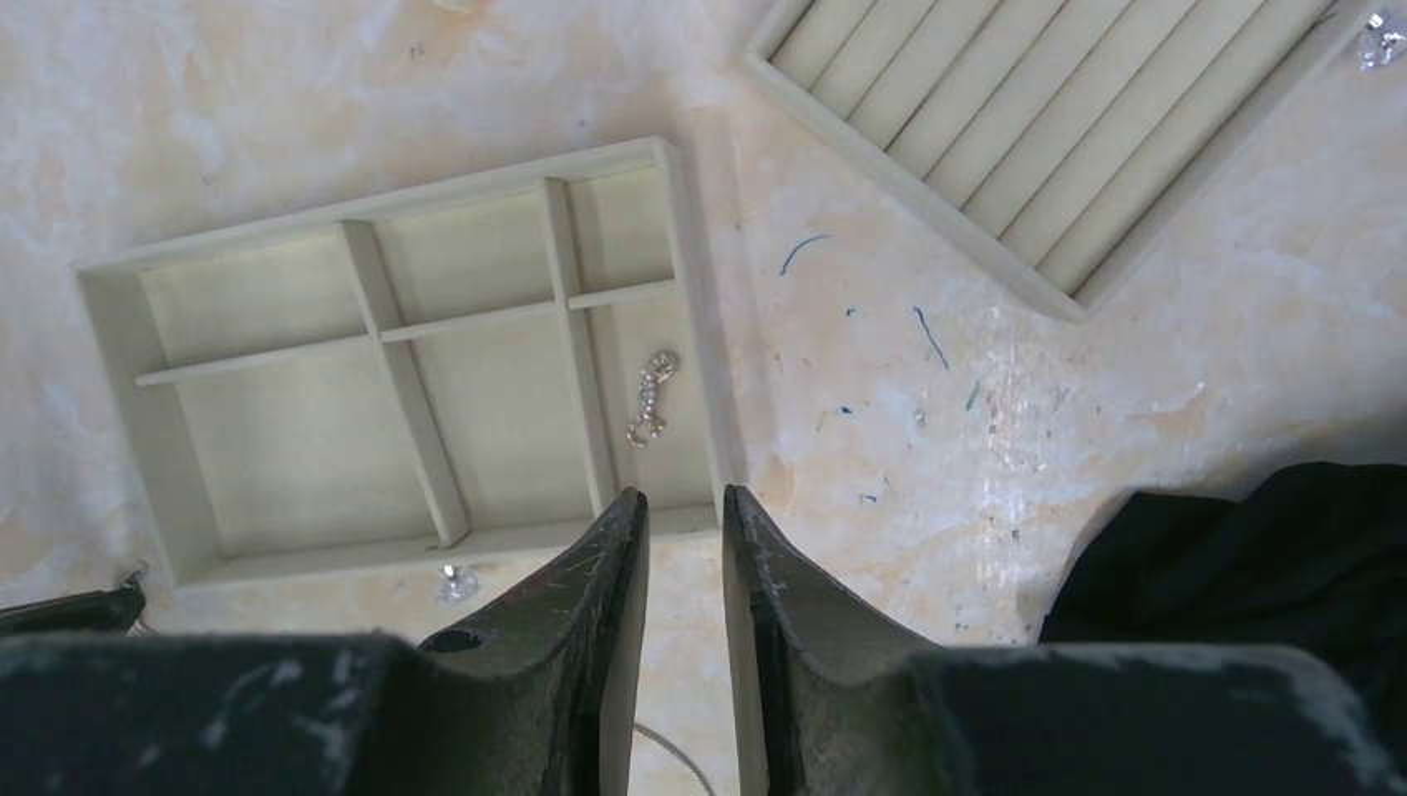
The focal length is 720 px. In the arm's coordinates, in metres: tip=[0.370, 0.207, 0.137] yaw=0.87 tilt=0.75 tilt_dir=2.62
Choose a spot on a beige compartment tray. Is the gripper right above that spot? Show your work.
Beige compartment tray: at (379, 352)
Going straight down, the gripper lands at: (741, 416)
Error right in the picture: about -0.130 m
Error up in the picture: about 0.022 m
Picture right, in the arm's axes = (cos(yaw), sin(yaw)) = (cos(0.87), sin(0.87)) = (0.645, 0.764)
Picture up, in the arm's axes = (-sin(yaw), cos(yaw)) = (-0.764, 0.645)
Move = error right * picture right + error up * picture up = -0.130 * (0.645, 0.764) + 0.022 * (-0.764, 0.645) = (-0.101, -0.085) m
Target = tip + move = (0.370, 0.207) + (-0.101, -0.085) = (0.269, 0.122) m
Length of the move = sqrt((-0.101)^2 + (-0.085)^2) = 0.132 m
Lined up (within 0.02 m)? 0.132 >= 0.02, so no
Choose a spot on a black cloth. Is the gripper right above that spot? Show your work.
Black cloth: at (1273, 567)
Going straight down, the gripper lands at: (741, 416)
Error right in the picture: about 0.168 m
Error up in the picture: about -0.038 m
Picture right, in the arm's axes = (cos(yaw), sin(yaw)) = (cos(0.87), sin(0.87)) = (0.645, 0.764)
Picture up, in the arm's axes = (-sin(yaw), cos(yaw)) = (-0.764, 0.645)
Move = error right * picture right + error up * picture up = 0.168 * (0.645, 0.764) + (-0.038) * (-0.764, 0.645) = (0.137, 0.104) m
Target = tip + move = (0.370, 0.207) + (0.137, 0.104) = (0.507, 0.311) m
Length of the move = sqrt(0.137^2 + 0.104^2) = 0.172 m
Lined up (within 0.02 m)? 0.172 >= 0.02, so no
